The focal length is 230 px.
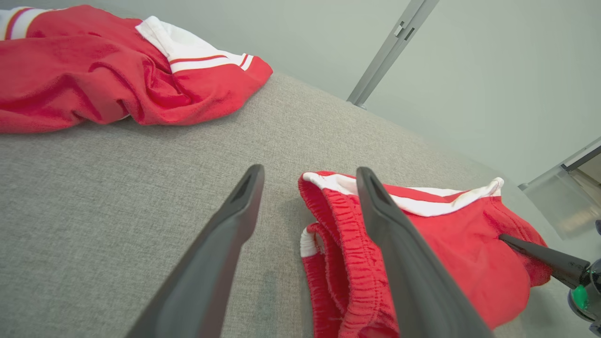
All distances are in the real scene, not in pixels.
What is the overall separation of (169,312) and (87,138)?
6.75 inches

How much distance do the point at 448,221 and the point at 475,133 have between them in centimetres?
74.6

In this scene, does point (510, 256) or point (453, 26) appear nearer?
point (510, 256)

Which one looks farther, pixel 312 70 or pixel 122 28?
pixel 312 70

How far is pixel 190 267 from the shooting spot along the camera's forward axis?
0.198 ft

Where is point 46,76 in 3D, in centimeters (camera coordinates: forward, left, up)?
(14.3, 17.0, 5.7)

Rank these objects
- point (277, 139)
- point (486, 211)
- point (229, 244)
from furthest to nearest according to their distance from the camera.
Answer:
point (486, 211) → point (277, 139) → point (229, 244)

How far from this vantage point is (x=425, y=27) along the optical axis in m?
0.588

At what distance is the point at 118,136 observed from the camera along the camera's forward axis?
0.170 metres

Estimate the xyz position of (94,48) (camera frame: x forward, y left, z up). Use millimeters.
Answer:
(165, 155, 86)

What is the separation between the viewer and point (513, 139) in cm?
82.1

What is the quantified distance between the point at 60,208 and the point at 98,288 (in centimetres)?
5.4

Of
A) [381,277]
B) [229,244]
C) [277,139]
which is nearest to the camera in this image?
[229,244]

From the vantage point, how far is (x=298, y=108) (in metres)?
0.305

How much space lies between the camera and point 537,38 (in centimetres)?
58.5

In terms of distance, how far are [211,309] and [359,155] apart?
0.256m

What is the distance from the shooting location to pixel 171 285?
56mm

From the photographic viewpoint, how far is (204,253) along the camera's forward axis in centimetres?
6.4

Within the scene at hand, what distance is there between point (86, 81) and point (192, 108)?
6.8cm

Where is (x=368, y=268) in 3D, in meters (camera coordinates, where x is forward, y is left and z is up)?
(0.128, -0.039, -0.060)

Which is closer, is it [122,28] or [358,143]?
[122,28]

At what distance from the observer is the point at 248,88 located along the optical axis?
248 mm

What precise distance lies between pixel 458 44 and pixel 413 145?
0.428m
